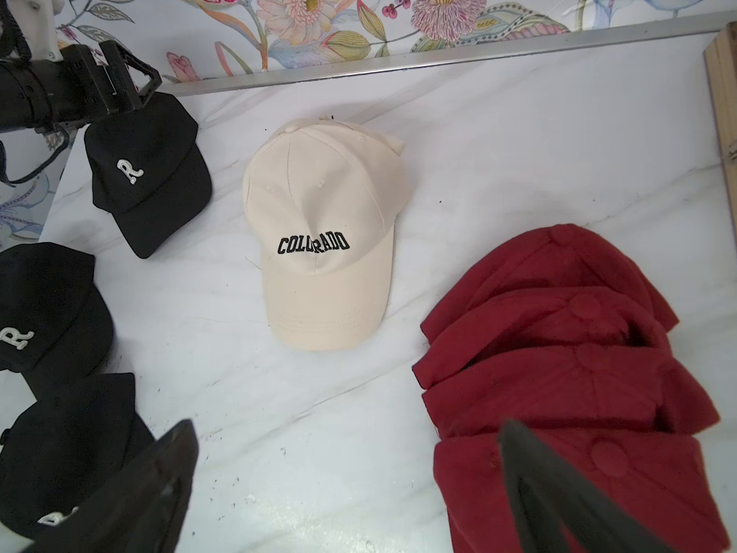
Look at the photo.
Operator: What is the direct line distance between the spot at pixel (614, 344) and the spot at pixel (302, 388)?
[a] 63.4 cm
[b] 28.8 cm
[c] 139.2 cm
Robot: [b]
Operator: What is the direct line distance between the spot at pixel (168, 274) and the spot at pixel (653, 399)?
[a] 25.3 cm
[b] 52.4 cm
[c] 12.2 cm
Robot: [b]
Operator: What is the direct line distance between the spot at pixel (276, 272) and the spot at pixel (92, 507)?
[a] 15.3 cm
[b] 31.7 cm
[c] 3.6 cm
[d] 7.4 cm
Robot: [b]
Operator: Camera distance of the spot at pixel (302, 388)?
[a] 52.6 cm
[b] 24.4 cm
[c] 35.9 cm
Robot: [c]
